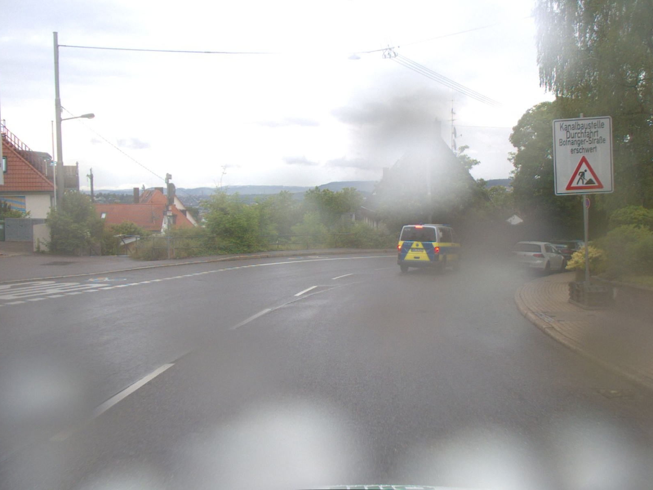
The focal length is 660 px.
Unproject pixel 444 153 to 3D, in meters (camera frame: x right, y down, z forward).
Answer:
(8.85, -6.51, 49.04)

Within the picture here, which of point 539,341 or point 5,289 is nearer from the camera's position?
point 539,341

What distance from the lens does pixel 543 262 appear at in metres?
28.6

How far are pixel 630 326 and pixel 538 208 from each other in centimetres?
5286

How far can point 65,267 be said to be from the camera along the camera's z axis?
26.0 metres

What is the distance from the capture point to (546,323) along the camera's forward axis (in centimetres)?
1196

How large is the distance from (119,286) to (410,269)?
1239 centimetres

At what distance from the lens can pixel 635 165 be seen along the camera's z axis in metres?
30.2

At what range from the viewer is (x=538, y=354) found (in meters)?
9.16

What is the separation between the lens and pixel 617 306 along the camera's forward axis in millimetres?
13495

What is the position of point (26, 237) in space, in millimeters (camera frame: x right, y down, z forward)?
(-16409, -410, 36594)

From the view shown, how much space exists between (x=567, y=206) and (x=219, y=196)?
34545 millimetres

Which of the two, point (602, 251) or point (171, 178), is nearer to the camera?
point (602, 251)

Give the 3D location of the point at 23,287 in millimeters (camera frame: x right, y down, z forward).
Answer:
(-8091, 1077, 17847)

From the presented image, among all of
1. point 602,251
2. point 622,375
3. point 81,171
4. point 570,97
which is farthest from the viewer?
point 81,171

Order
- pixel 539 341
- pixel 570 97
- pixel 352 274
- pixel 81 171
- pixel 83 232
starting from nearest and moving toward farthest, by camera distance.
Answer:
pixel 539 341 → pixel 352 274 → pixel 570 97 → pixel 83 232 → pixel 81 171

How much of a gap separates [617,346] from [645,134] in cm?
2497

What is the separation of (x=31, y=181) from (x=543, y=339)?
4932 cm

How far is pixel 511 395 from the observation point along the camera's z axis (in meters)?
6.78

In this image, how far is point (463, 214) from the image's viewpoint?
49481mm

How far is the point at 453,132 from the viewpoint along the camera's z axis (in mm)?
54836

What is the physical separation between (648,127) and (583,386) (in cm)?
2877

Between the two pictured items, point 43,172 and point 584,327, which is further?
point 43,172
